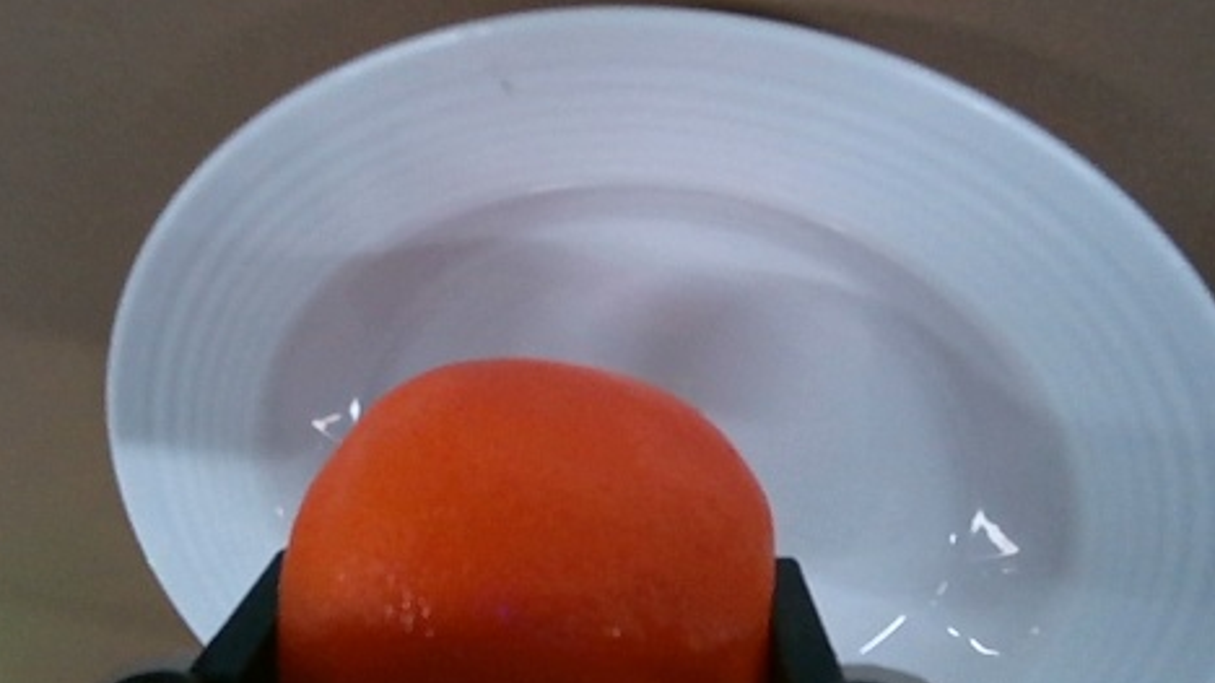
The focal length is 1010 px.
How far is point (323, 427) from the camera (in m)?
0.210
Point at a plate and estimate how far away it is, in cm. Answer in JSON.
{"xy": [982, 385], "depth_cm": 18.1}
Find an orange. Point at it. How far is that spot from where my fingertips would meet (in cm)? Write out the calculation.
Where the fingertips would meet: pixel (536, 633), depth ≈ 16.4 cm
Orange: pixel (530, 551), depth ≈ 12.8 cm
Forward = object depth − fingertip depth = 12.8 − 16.4 = -3.6 cm
Right of the fingertips ≈ 0.2 cm
Down from the fingertips ≈ -2.4 cm
Total distance = √(forward² + right² + down²) = √((-3.6)² + 0.2² + (-2.4)²) = 4.3 cm
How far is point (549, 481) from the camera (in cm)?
13.4
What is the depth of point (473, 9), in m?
0.180
